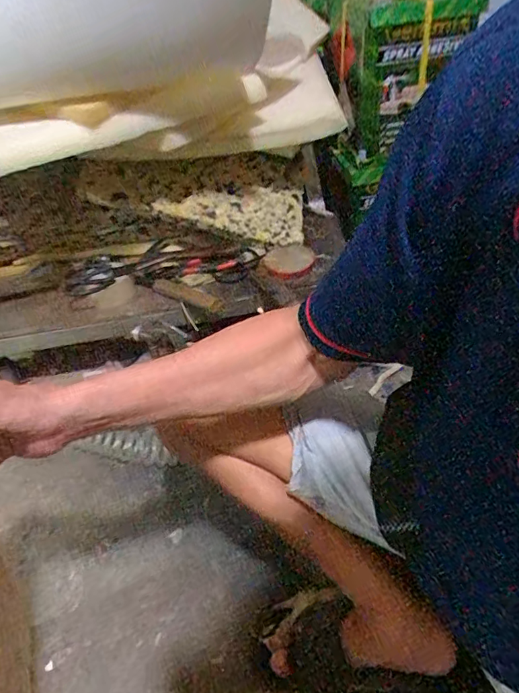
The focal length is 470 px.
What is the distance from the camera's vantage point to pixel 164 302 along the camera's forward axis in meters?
0.93

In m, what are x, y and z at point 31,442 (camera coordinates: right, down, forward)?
(-0.189, 0.080, 0.391)

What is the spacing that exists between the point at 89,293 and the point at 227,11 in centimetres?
61.4

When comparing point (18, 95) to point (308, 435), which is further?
point (18, 95)

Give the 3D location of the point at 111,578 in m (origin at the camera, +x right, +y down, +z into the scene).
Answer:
(-0.227, 0.358, 0.724)

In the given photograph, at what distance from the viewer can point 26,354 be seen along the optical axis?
973 mm

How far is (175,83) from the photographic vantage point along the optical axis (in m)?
0.85

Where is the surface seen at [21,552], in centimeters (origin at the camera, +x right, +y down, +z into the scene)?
(-37.8, 32.7, 74.7)

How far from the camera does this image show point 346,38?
3.325ft

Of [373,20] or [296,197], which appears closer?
[373,20]

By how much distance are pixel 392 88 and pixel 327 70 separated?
0.16m

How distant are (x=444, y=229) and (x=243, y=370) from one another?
8.71 inches

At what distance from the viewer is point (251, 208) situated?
1.02 m

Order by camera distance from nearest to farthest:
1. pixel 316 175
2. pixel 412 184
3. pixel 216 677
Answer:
pixel 412 184 → pixel 216 677 → pixel 316 175

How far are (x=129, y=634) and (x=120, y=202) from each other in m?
0.76

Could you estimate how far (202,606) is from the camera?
0.68 meters

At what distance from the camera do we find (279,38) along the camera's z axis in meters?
1.11

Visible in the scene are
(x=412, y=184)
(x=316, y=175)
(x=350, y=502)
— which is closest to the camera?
(x=412, y=184)

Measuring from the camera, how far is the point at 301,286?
95.6 cm

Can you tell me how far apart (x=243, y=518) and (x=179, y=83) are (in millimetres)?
780

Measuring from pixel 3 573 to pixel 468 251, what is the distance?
77.5 centimetres

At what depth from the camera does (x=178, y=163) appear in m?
0.89

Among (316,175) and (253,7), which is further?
(316,175)
